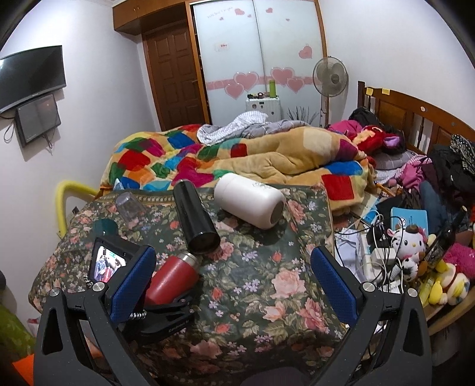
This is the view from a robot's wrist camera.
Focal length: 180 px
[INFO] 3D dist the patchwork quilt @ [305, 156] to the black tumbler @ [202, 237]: 514 millimeters
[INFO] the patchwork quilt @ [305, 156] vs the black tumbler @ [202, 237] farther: the patchwork quilt
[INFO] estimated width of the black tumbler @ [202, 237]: 56 millimeters
